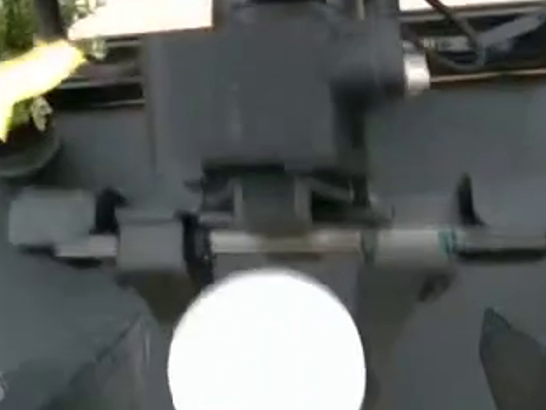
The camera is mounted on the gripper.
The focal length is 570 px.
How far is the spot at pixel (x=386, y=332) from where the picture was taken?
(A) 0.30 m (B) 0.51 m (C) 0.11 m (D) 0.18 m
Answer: D
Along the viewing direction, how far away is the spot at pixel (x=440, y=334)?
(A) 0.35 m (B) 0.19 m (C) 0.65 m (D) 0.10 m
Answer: A
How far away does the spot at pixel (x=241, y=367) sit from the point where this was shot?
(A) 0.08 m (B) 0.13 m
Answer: B
